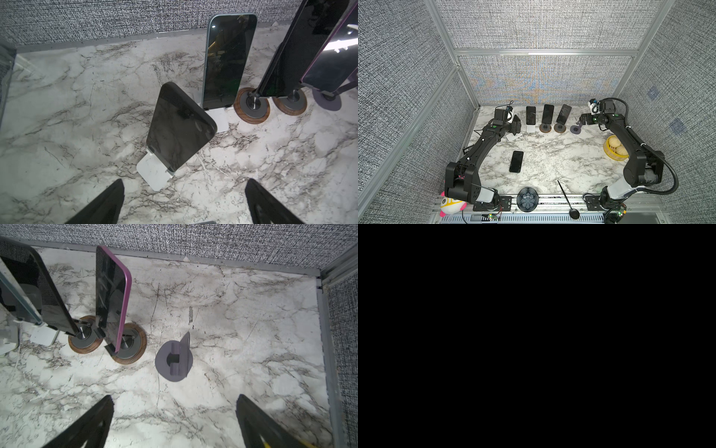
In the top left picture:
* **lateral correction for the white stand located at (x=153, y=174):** left
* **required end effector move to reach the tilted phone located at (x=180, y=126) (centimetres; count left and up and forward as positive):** [0, 1, 6]
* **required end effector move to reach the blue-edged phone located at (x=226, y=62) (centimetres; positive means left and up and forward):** [-7, 7, 15]
